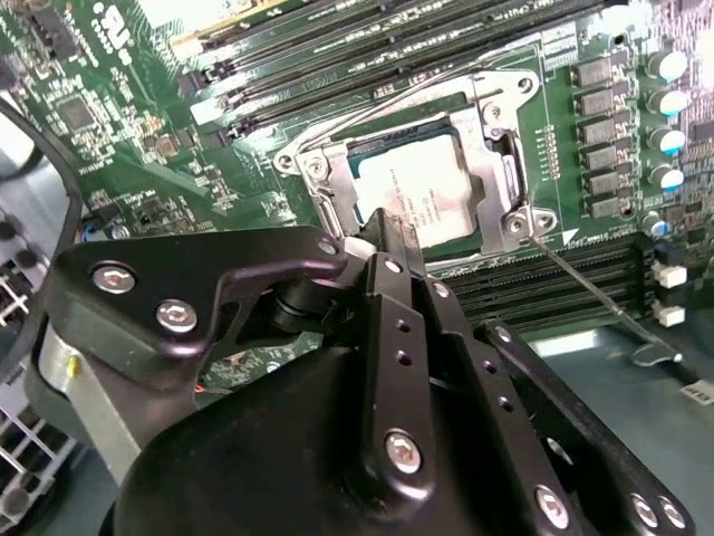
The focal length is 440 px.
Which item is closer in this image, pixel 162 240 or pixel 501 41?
pixel 162 240

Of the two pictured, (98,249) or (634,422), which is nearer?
(98,249)

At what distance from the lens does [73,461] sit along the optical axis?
0.254 meters

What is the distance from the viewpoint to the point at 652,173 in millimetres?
169

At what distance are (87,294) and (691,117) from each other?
0.644 ft

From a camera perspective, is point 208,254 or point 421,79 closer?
point 208,254

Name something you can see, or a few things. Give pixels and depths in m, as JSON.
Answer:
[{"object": "metal-framed socket", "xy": [501, 168], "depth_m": 0.159}, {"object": "cpu", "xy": [431, 189], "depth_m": 0.173}]

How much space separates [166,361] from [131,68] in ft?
0.474

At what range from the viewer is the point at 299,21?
151 mm

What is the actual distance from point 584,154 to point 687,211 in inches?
2.07

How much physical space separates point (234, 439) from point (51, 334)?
3.8 centimetres

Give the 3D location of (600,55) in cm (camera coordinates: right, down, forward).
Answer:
(8.5, -7.2, 15.1)

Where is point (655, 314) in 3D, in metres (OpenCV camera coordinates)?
(0.128, 0.021, 0.187)

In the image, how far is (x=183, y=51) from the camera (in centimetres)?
14.4

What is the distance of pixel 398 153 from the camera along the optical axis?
0.547 ft

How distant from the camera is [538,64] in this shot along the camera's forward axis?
0.155 metres

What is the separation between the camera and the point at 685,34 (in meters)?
0.147

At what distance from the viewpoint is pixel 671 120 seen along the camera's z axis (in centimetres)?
16.0
